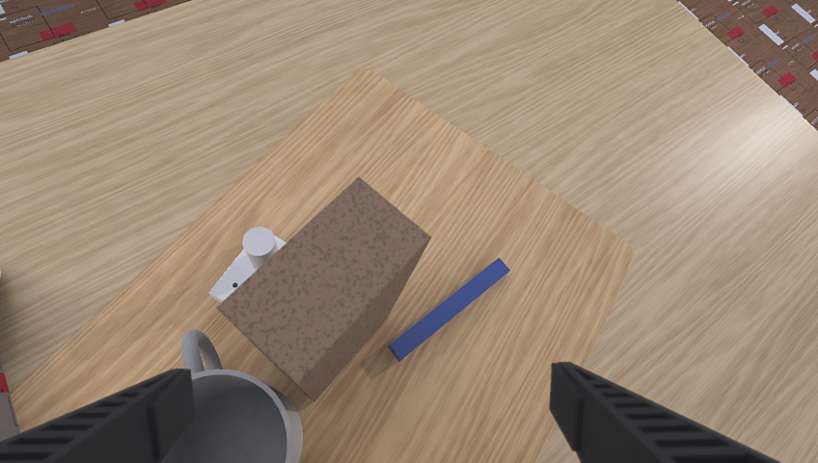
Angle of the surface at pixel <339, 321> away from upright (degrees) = 90
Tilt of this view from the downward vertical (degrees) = 25
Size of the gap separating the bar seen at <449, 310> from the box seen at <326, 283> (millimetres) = 16
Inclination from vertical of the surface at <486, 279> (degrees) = 90
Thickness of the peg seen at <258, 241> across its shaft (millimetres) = 23
